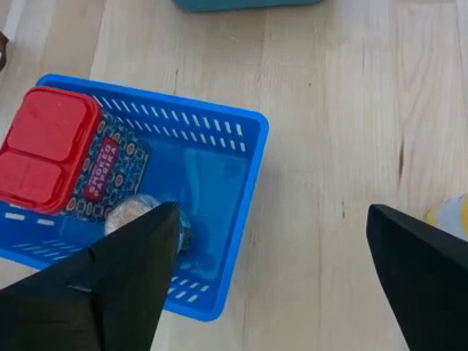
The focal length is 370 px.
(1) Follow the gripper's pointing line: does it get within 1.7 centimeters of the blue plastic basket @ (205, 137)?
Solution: No
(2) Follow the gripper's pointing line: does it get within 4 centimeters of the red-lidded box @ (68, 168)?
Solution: No
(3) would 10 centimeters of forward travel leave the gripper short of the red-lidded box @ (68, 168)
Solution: No
